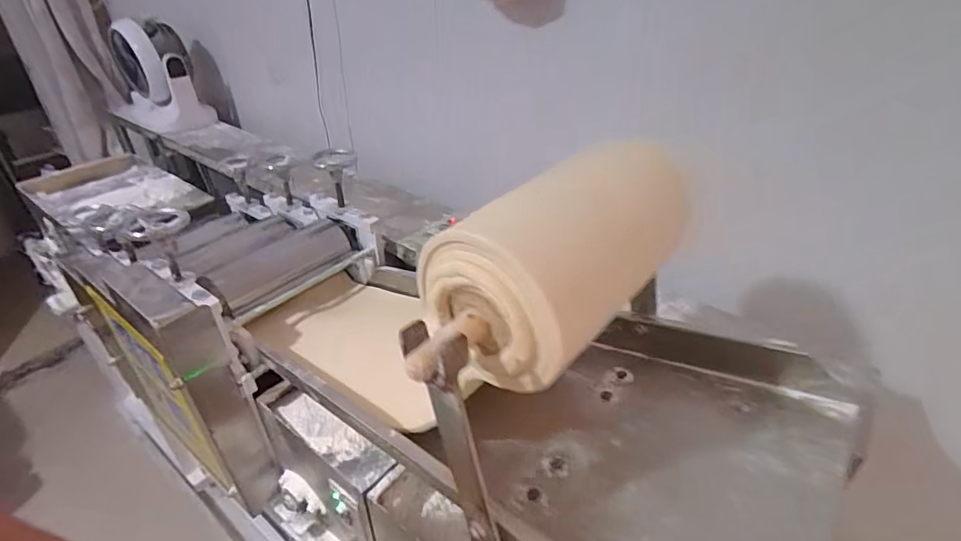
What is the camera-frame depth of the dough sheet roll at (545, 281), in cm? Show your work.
Edges: (405, 363), (687, 194)
Physical size across the line of sight: about 27.5 cm
Size in pixels = sqrt((687 - 405)^2 + (363 - 194)^2) = 329 px
Focal length: about 500 px
Depth = focal length * physical size / size in pixels = 500 * 27.5 / 329 = 41.8 cm
